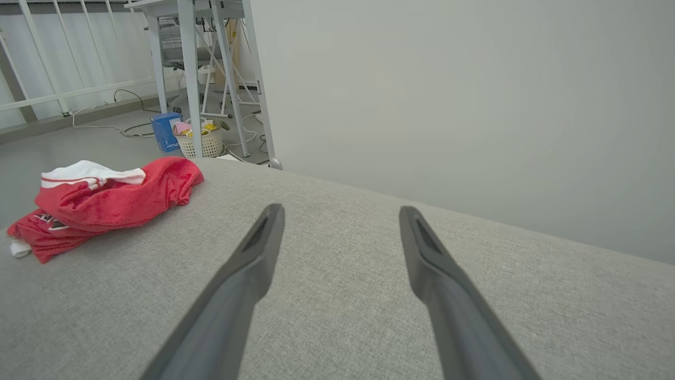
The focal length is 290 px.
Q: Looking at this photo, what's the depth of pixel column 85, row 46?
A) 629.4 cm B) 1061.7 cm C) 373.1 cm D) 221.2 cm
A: D)
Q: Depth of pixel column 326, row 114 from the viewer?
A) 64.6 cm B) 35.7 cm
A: A)
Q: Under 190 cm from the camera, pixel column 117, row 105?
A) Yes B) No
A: B)
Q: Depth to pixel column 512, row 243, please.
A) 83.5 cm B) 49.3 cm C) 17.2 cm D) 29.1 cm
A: D)
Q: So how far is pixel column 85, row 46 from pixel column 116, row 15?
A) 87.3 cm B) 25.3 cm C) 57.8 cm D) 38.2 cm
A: D)
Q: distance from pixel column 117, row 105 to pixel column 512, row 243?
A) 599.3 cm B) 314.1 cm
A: B)
